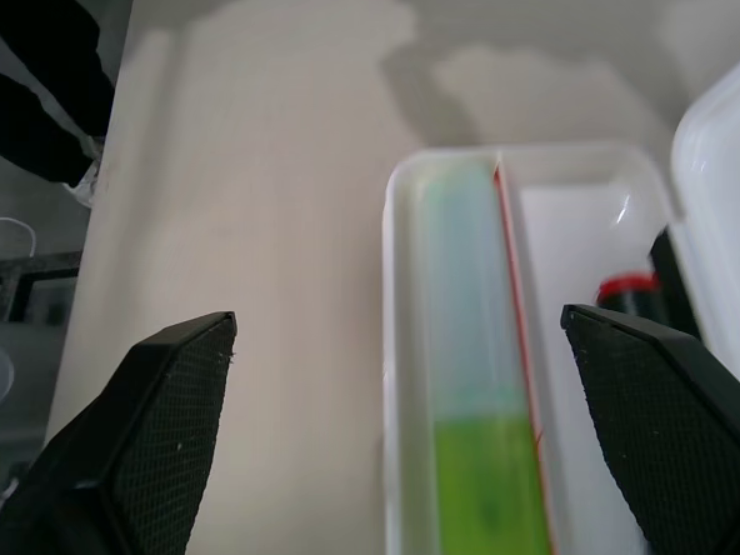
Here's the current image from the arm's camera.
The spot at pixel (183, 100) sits 20.9 centimeters from the camera.
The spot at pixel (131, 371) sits 6.8 centimeters from the camera.
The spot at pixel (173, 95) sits 21.0 centimeters from the camera.
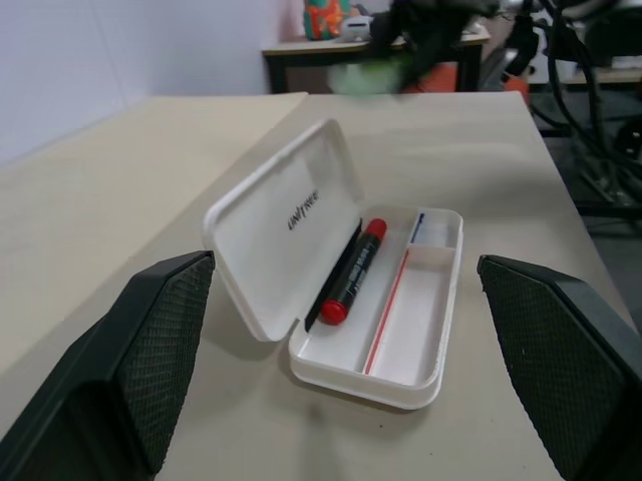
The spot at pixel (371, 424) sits 19.3 centimeters from the camera.
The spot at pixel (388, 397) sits 19.8 centimeters from the camera.
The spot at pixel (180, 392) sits 7.8 centimeters from the camera.
